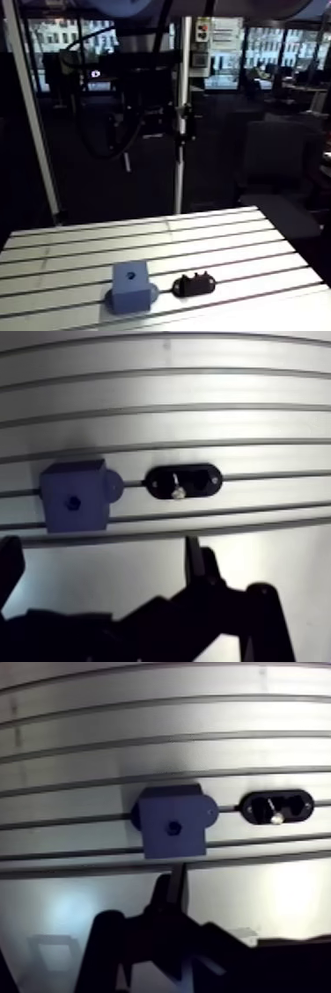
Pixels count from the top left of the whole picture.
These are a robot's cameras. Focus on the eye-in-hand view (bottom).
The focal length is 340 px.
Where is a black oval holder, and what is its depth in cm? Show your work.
Position in the image: (277, 807)
Edge pixels: (237, 809), (313, 805)
Size in pixels = √((313 - 237)² + (809 - 805)²) = 76 px
True size ≈ 10.7 cm
Depth = focal length × true size / size in pixels = 340 × 10.7 / 76 = 47.9 cm
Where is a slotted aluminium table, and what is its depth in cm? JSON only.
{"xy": [191, 715], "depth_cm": 42.1}
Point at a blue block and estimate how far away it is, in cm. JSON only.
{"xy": [172, 822], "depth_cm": 39.8}
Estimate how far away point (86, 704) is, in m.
0.404
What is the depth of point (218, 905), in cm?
49.8
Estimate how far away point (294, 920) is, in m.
0.515
